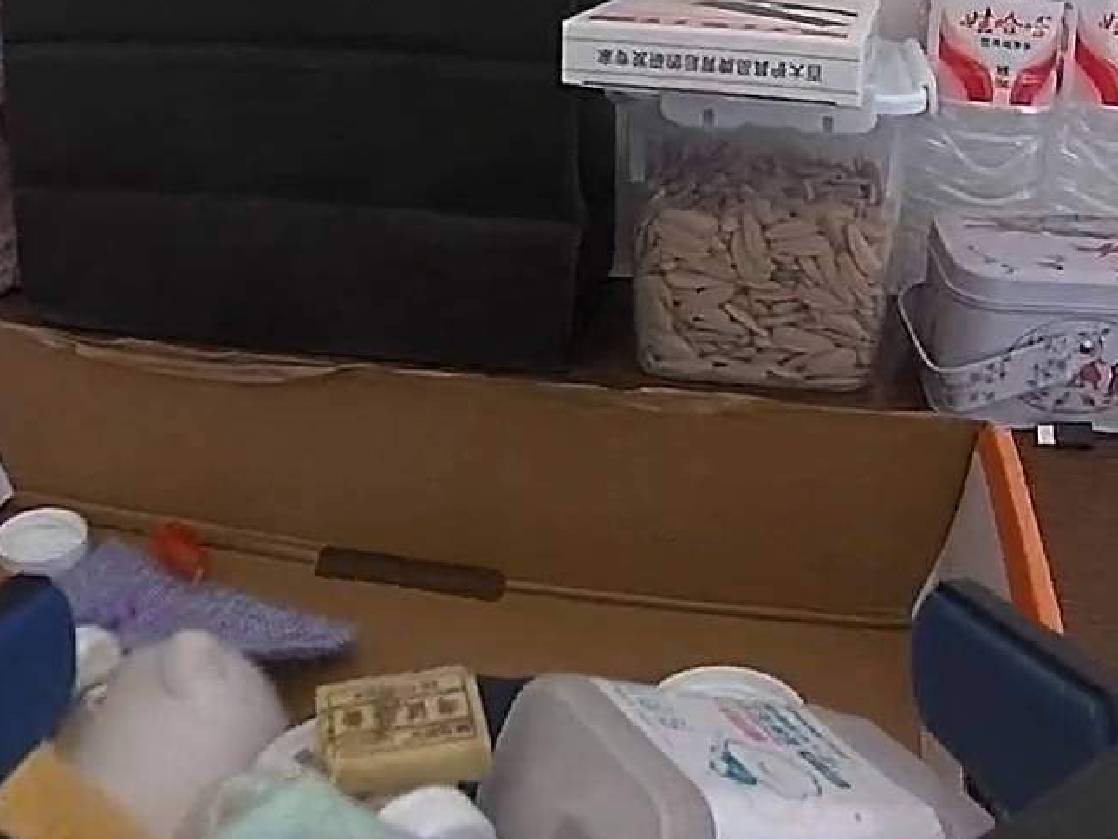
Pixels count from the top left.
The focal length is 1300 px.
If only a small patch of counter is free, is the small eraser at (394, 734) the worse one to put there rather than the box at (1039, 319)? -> No
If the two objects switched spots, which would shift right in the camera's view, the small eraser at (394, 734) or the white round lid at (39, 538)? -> The white round lid
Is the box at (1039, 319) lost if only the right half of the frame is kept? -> No
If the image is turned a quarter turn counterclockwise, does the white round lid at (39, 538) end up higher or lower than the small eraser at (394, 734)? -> Lower
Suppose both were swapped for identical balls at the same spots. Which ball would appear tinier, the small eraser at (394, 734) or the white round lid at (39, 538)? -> The white round lid
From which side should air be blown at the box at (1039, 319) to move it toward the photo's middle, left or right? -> Right
